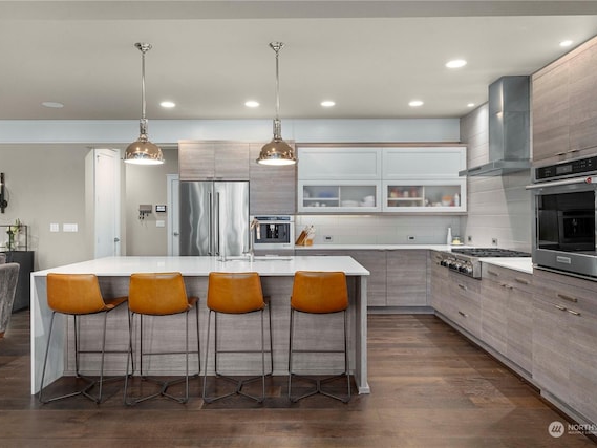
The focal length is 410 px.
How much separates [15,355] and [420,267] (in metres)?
4.50

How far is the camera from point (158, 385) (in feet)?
10.1

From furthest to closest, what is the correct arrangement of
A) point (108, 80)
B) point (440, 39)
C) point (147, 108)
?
1. point (147, 108)
2. point (108, 80)
3. point (440, 39)

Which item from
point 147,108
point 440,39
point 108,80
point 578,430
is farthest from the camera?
point 147,108

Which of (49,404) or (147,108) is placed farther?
(147,108)

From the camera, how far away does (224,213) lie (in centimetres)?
540

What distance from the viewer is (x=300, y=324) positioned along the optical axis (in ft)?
10.7

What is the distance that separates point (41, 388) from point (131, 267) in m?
1.03

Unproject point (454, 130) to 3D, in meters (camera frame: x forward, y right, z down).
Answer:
(5.71, 2.15, -1.29)

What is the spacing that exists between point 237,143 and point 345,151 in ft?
4.79

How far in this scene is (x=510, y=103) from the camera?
4112mm

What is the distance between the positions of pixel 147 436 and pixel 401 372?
197 centimetres

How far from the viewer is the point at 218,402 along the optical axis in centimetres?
282

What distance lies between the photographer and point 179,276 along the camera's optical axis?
2.82 metres

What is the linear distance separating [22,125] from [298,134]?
12.5ft

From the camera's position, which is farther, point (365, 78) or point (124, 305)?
point (365, 78)

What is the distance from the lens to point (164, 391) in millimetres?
2964

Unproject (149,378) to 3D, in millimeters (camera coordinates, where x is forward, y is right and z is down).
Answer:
(3226, -1178, 1218)

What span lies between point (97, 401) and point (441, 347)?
119 inches

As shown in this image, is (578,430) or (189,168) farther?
(189,168)

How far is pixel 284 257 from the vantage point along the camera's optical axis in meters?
3.97

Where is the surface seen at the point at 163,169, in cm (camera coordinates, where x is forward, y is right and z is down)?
(760, -252, -101)

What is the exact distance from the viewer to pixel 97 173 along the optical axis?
20.7ft
